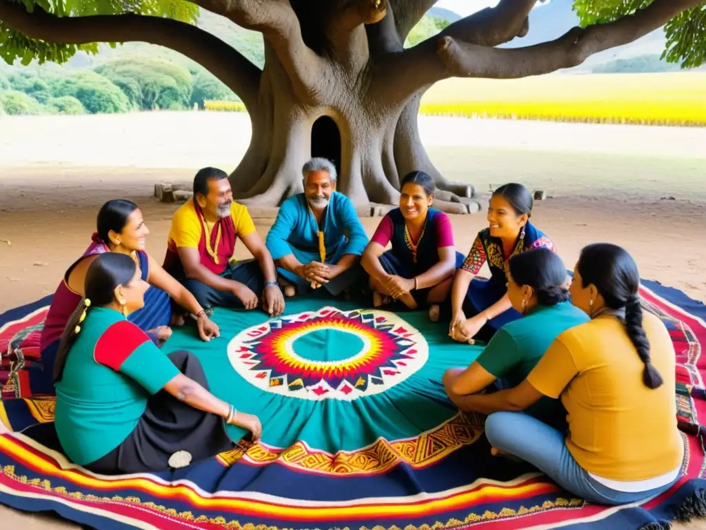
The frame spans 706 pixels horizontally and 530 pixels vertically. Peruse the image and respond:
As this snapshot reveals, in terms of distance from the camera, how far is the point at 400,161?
7895mm

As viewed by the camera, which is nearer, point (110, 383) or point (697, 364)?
point (110, 383)

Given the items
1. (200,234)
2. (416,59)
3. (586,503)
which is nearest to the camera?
(586,503)

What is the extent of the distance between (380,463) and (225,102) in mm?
36170

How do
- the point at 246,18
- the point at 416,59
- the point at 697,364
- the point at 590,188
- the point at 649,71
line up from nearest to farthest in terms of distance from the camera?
the point at 697,364 < the point at 246,18 < the point at 416,59 < the point at 590,188 < the point at 649,71

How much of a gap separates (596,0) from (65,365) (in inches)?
383

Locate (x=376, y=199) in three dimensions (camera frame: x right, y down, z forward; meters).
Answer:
(0.30, -0.82, 7.24)

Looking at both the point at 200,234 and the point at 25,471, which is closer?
the point at 25,471

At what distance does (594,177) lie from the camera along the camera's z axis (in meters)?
10.6

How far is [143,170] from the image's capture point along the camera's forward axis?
11633mm

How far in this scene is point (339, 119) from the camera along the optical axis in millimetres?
7074

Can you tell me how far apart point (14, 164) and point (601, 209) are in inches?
449

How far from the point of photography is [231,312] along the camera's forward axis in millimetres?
3795

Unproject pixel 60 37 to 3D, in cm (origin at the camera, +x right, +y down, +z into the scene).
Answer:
(-351, -272, 691)

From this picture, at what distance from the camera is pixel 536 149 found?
1562cm

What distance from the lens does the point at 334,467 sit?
2.24 metres

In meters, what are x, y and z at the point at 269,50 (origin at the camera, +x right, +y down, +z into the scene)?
(-1.03, -2.66, 7.18)

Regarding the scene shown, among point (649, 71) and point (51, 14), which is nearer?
point (51, 14)

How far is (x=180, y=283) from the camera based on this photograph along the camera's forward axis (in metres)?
3.66

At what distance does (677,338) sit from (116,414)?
3007 mm

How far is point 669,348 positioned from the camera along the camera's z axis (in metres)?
1.90

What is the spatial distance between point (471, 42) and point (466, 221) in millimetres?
2097

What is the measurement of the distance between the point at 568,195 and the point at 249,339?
659 cm
